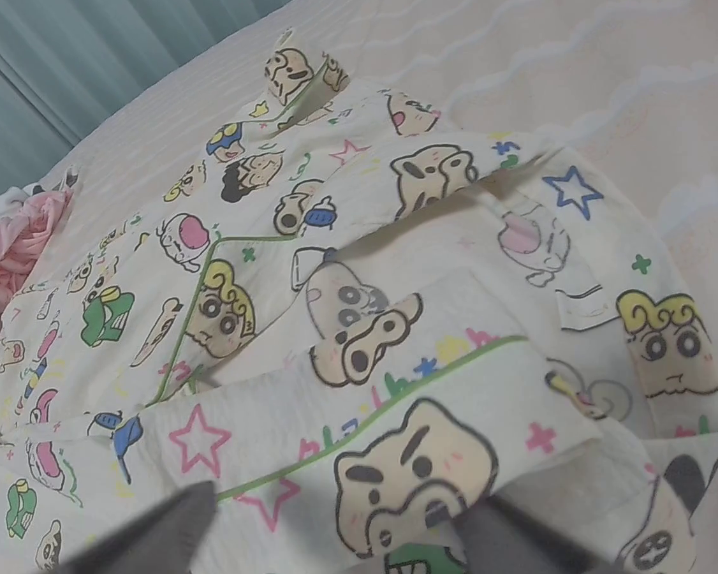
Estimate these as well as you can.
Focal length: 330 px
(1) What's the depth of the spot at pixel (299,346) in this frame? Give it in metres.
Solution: The camera is 0.147 metres from the spot at pixel (299,346).
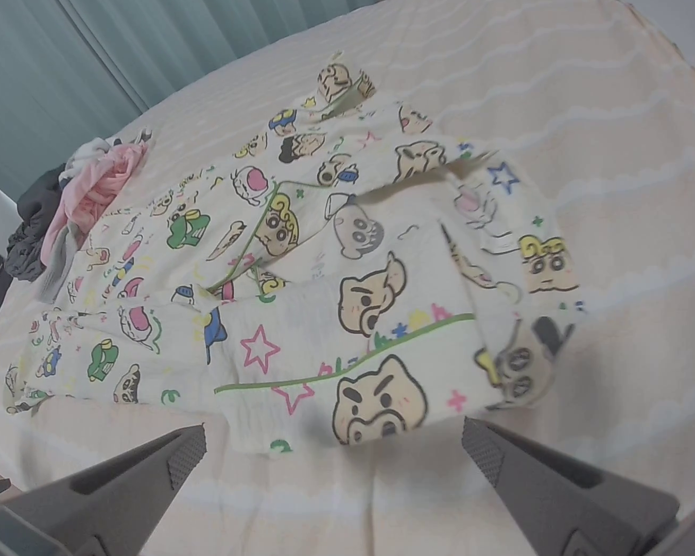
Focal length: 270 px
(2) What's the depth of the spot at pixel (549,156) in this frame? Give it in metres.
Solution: The camera is 0.187 metres from the spot at pixel (549,156).
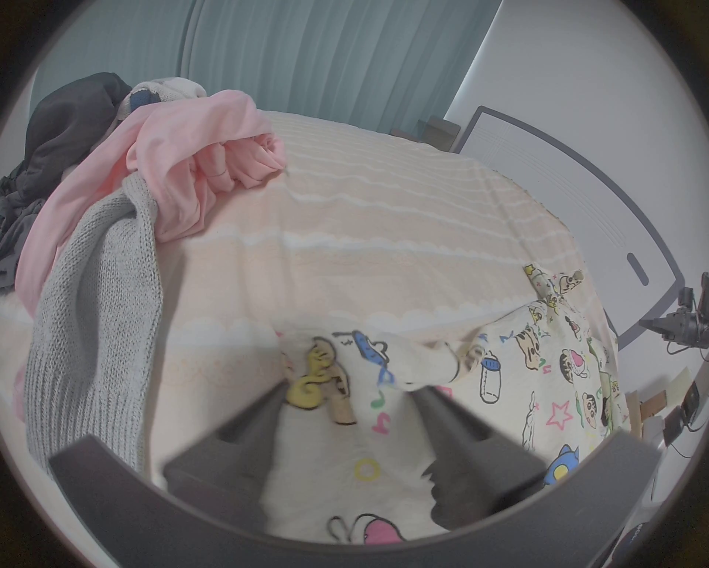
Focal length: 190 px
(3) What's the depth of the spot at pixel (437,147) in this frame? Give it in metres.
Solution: The camera is 1.144 metres from the spot at pixel (437,147).
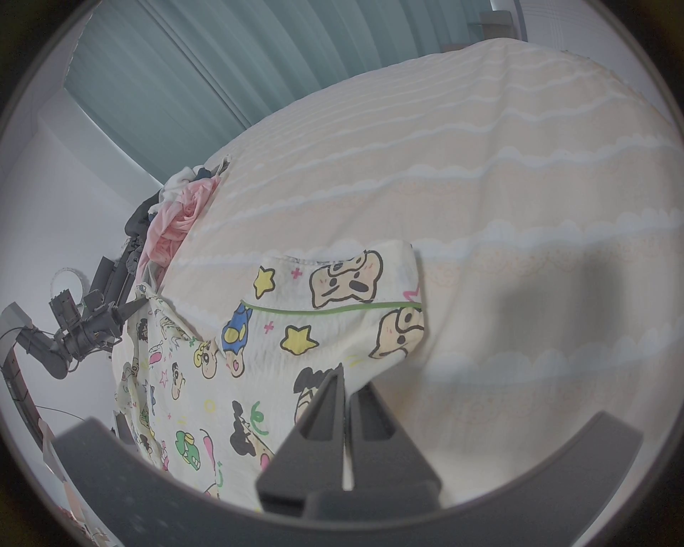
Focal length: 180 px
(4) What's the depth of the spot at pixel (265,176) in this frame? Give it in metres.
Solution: The camera is 0.292 metres from the spot at pixel (265,176).
